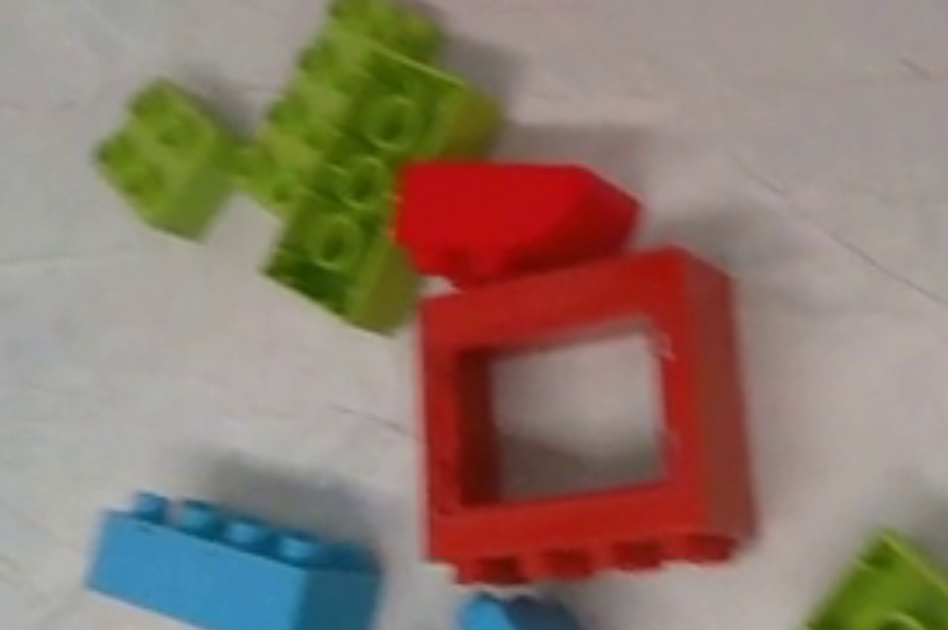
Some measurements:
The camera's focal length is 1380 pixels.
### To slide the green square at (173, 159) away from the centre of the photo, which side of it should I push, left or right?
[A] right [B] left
A

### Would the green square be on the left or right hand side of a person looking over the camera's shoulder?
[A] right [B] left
B

